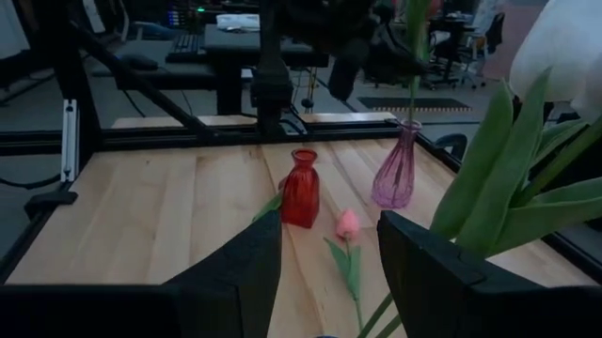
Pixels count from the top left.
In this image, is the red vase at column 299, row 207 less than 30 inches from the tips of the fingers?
Yep.

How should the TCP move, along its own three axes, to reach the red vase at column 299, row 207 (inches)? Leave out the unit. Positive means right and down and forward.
-0.7, 6.0, 12.0

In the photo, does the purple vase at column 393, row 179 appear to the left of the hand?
Nope.

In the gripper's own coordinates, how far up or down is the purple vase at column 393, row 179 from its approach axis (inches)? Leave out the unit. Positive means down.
5.4

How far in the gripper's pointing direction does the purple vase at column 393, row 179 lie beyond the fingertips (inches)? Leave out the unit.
14.7

